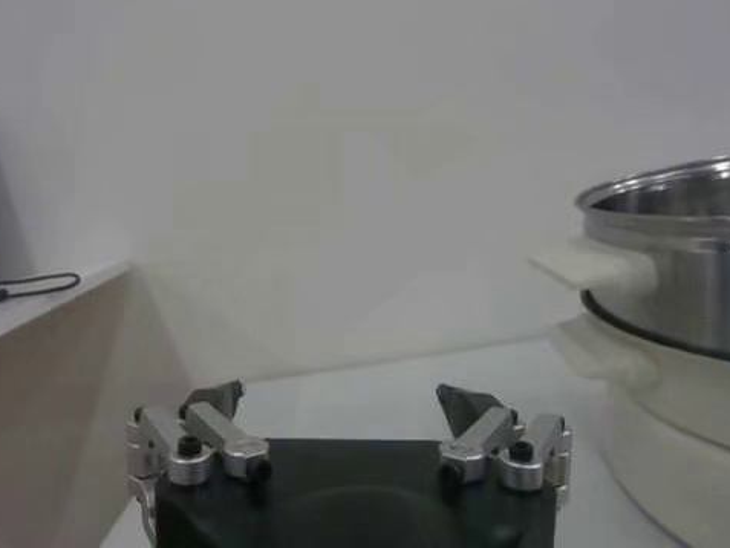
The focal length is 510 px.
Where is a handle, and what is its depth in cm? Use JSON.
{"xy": [589, 265], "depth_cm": 29.8}
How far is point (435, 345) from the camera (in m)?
0.673
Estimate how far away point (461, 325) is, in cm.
66.7
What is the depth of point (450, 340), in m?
0.670
